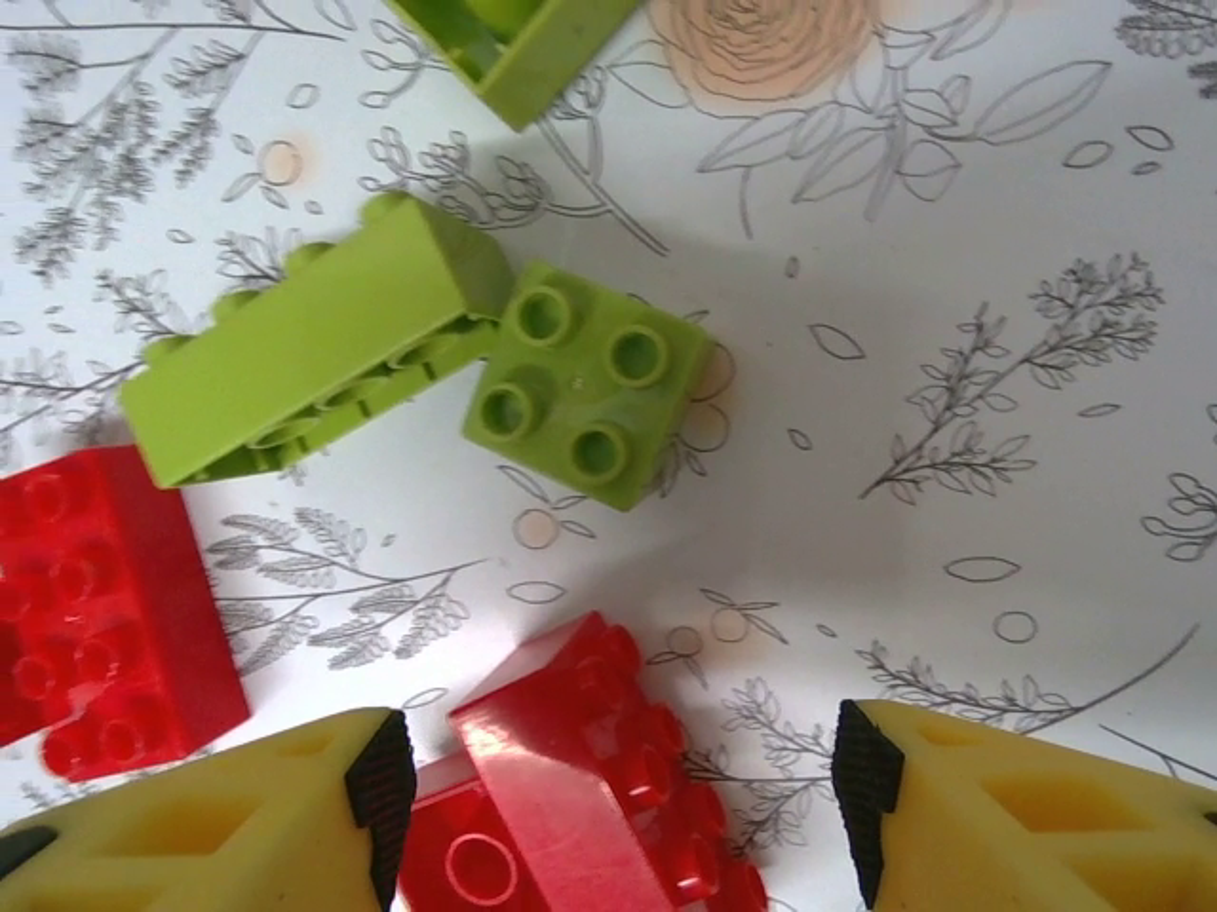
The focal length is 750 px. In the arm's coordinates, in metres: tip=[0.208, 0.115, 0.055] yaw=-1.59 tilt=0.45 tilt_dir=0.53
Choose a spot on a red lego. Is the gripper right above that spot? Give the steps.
Red lego: pixel (116, 656)
Spot straight below the gripper: (681, 633)
Gap right in the image ≈ -0.105 m
Gap up in the image ≈ -0.004 m
Image right, in the arm's axes = (cos(yaw), sin(yaw)) = (cos(-1.59), sin(-1.59)) = (-0.019, -1.000)
Image up, in the arm's axes = (-sin(yaw), cos(yaw)) = (1.000, -0.019)
Move = gap right * image right + gap up * image up = -0.105 * (-0.019, -1.000) + (-0.004) * (1.000, -0.019) = (-0.002, 0.105) m
Target = tip + move = (0.208, 0.115) + (-0.002, 0.105) = (0.206, 0.220) m
Distance to move = sqrt((-0.002)^2 + 0.105^2) = 0.105 m
Lined up (within 0.02 m)? 0.105 >= 0.02, so no
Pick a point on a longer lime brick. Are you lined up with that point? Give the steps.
Longer lime brick: pixel (377, 314)
Spot straight below the gripper: (681, 633)
Gap right in the image ≈ -0.040 m
Gap up in the image ≈ 0.056 m
Image right, in the arm's axes = (cos(yaw), sin(yaw)) = (cos(-1.59), sin(-1.59)) = (-0.019, -1.000)
Image up, in the arm's axes = (-sin(yaw), cos(yaw)) = (1.000, -0.019)
Move = gap right * image right + gap up * image up = -0.040 * (-0.019, -1.000) + 0.056 * (1.000, -0.019) = (0.057, 0.039) m
Target = tip + move = (0.208, 0.115) + (0.057, 0.039) = (0.265, 0.154) m
Distance to move = sqrt(0.057^2 + 0.039^2) = 0.069 m
Lined up (within 0.02 m)? 0.069 >= 0.02, so no
